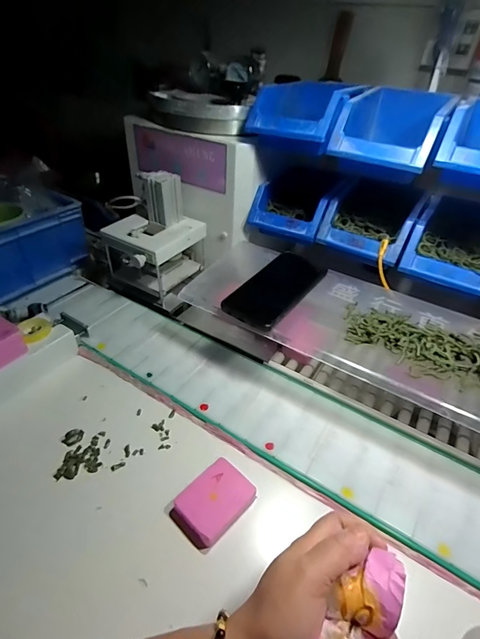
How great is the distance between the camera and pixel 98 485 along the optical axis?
38.3cm

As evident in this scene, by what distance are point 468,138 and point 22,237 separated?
68.4 cm

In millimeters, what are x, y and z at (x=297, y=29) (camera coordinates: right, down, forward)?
(116, -587, 728)

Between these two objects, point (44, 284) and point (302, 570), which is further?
point (44, 284)

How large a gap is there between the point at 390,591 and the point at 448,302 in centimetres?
56.7

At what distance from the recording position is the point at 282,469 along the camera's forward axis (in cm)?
40.4

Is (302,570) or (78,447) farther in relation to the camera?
(78,447)

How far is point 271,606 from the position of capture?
0.730 feet

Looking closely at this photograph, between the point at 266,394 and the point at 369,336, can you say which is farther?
the point at 266,394

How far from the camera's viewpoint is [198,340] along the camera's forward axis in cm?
55.5

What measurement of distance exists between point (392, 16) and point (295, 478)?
86.8cm

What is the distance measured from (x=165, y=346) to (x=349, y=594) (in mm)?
380

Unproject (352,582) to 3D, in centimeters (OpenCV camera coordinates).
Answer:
(7.6, 17.9, 24.4)

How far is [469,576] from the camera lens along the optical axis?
330 mm

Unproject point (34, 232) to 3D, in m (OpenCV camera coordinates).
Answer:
(-0.337, -0.142, 0.591)

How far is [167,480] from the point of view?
0.387m

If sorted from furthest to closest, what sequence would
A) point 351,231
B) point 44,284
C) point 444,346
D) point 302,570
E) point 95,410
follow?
point 44,284 > point 351,231 > point 95,410 > point 444,346 > point 302,570

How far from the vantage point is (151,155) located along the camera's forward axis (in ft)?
2.112

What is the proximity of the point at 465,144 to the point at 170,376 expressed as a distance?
1.736 feet

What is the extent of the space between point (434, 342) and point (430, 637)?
10.50 inches

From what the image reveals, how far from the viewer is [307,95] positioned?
22.02 inches

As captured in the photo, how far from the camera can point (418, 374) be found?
38.6cm

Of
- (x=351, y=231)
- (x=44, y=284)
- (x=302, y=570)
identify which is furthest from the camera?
(x=44, y=284)
